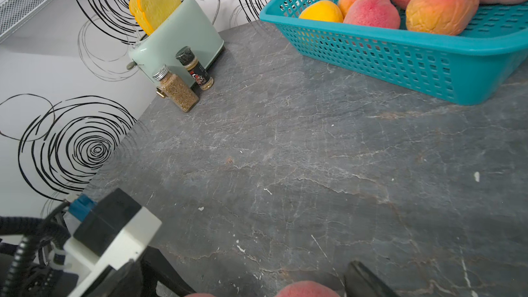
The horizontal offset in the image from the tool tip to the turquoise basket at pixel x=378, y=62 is 16.1 centimetres right.
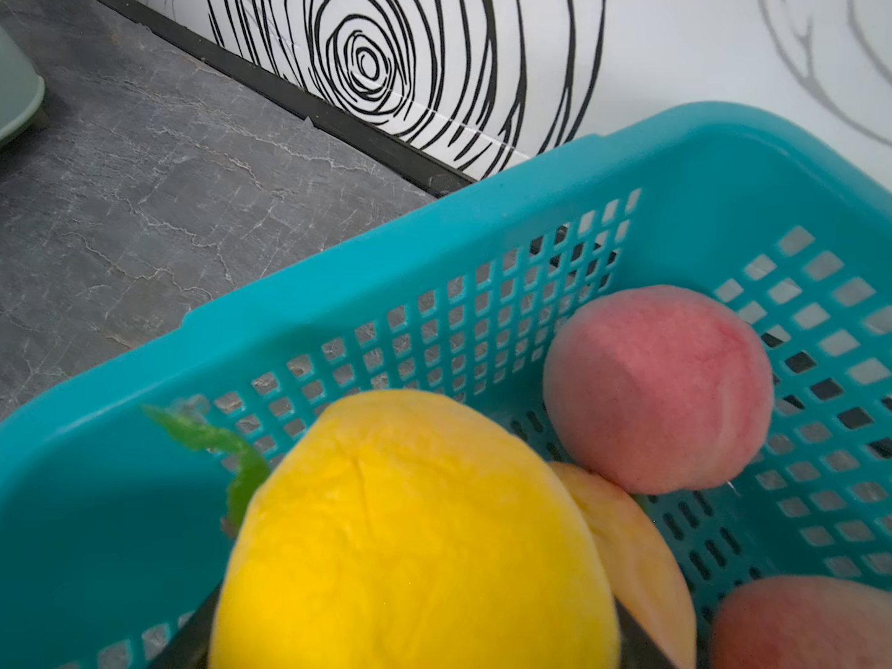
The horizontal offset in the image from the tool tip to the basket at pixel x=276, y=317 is 3.5 centimetres left.
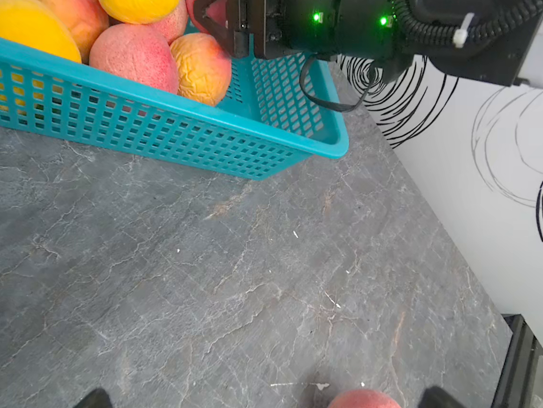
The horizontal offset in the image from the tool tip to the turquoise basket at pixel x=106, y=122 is 12.3 centimetres left.
